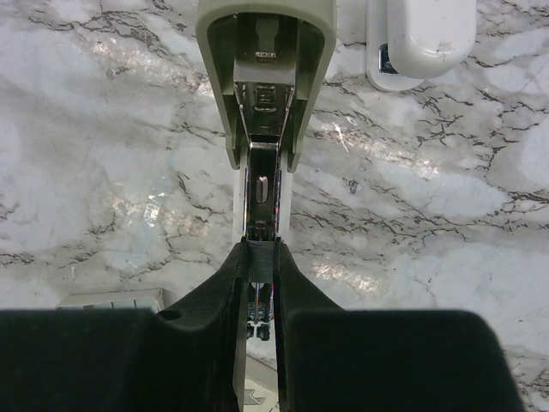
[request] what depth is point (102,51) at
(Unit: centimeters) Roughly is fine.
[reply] ~16 centimeters
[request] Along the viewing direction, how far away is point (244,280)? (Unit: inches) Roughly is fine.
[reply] ~4 inches
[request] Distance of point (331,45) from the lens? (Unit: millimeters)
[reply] ~69 millimeters
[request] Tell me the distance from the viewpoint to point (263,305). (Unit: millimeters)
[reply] ~154 millimeters
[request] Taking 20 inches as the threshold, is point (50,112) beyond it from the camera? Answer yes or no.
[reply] no
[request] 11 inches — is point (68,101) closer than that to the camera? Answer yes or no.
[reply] yes
